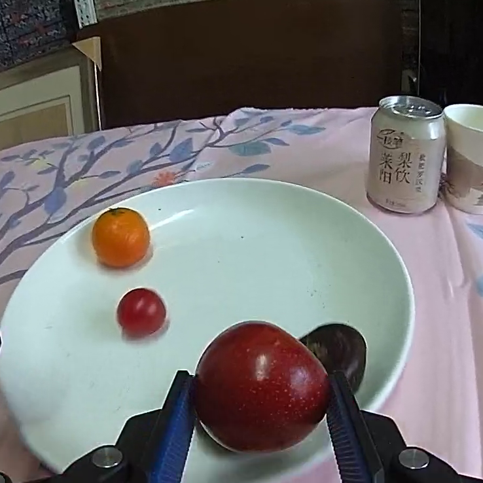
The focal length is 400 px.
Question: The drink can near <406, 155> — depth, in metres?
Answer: around 0.294 metres

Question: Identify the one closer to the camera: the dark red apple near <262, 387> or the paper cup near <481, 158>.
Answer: the dark red apple

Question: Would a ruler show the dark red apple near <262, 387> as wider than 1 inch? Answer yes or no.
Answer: yes

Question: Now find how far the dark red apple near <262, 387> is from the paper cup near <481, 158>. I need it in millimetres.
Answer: around 284 millimetres

